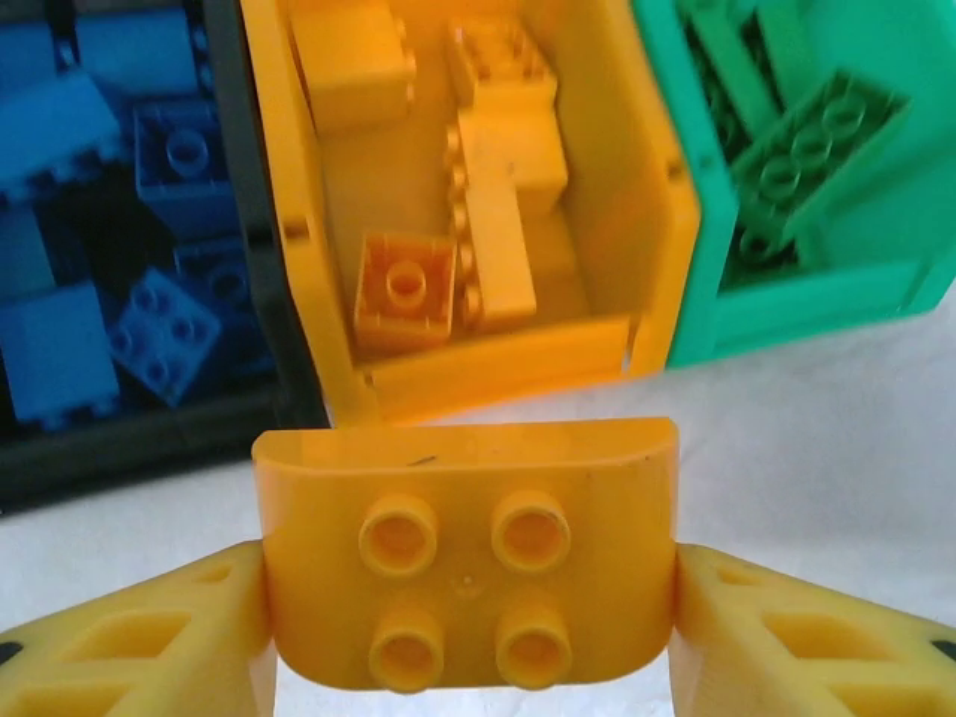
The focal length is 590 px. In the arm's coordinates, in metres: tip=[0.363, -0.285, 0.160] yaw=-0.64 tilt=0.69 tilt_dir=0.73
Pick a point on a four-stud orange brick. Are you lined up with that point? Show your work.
Four-stud orange brick: pixel (468, 575)
Where the gripper would land, going straight down: (474, 582)
Gap right in the picture ≈ -0.004 m
Gap up in the picture ≈ 0.003 m
Picture right, in the arm's axes = (cos(yaw), sin(yaw)) = (cos(-0.64), sin(-0.64)) = (0.802, -0.597)
Picture up, in the arm's axes = (-sin(yaw), cos(yaw)) = (0.597, 0.802)
Move = gap right × picture right + gap up × picture up = -0.004 × (0.802, -0.597) + 0.003 × (0.597, 0.802) = (-0.001, 0.005) m
Target = tip + move = (0.363, -0.285) + (-0.001, 0.005) = (0.362, -0.280) m
Distance to move = √((-0.001)² + 0.005²) = 0.005 m
Lined up (within 0.02 m)? 0.005 < 0.02, so yes
